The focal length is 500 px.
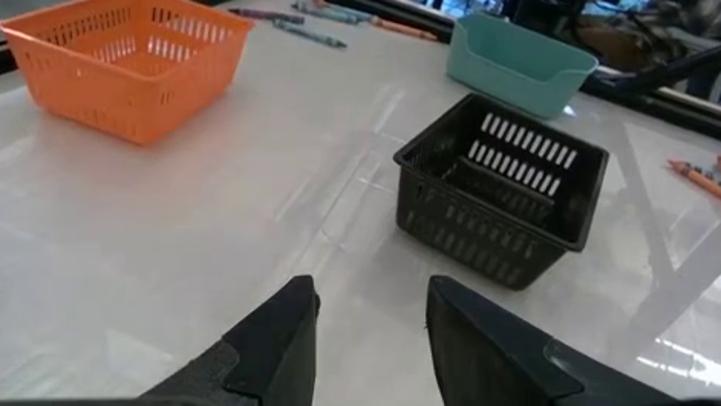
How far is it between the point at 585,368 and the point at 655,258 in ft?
1.208

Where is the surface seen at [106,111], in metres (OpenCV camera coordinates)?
(-0.159, -0.058, 0.300)

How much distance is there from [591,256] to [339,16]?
0.450 m

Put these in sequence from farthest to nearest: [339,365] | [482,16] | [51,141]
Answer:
[482,16]
[51,141]
[339,365]

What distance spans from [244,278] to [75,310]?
0.081 metres

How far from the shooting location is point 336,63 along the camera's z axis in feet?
1.780

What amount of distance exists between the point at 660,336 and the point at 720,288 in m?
0.101

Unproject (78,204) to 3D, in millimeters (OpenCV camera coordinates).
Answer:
(-159, 1, 268)

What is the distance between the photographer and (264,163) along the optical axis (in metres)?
0.352

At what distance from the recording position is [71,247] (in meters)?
0.242

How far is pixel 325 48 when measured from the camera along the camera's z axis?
1.866 ft

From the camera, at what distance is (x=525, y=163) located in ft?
1.298

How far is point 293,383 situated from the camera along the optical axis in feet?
0.242

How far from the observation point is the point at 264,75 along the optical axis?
47.2cm

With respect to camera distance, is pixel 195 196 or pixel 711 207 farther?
pixel 711 207

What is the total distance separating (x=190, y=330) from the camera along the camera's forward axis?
0.726ft

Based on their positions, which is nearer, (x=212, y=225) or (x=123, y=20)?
(x=212, y=225)

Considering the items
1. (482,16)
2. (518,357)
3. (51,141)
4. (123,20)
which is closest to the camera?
(518,357)

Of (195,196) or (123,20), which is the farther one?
(123,20)

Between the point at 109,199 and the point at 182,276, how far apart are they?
7.5cm

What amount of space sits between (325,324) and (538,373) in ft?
0.620

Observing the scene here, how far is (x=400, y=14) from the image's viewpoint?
0.693 meters

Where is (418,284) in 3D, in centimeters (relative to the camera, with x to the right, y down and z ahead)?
(3.3, 4.7, 29.0)
